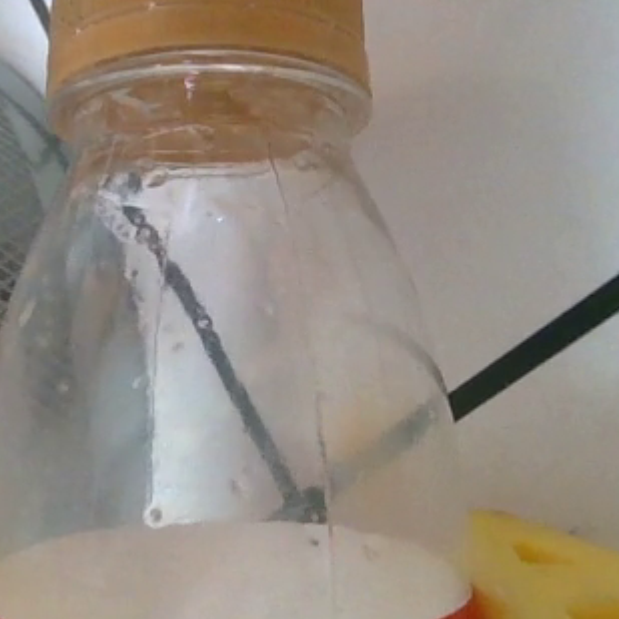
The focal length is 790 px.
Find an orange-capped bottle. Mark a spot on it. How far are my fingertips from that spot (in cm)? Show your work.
Where the fingertips would meet: pixel (217, 562), depth ~ 9.3 cm
Orange-capped bottle: pixel (221, 521), depth ~ 6.6 cm
Ahead = object depth - fingertip depth = 6.6 - 9.3 = -2.7 cm
Right of the fingertips ~ 0.0 cm
Down from the fingertips ~ -1.4 cm
Straight-line distance = sqrt(ahead**2 + right**2 + down**2) = sqrt((-2.7)**2 + 0.0**2 + (-1.4)**2) = 3.0 cm
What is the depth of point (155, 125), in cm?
8.2
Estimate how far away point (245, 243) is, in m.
0.07
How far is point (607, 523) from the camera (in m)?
0.10
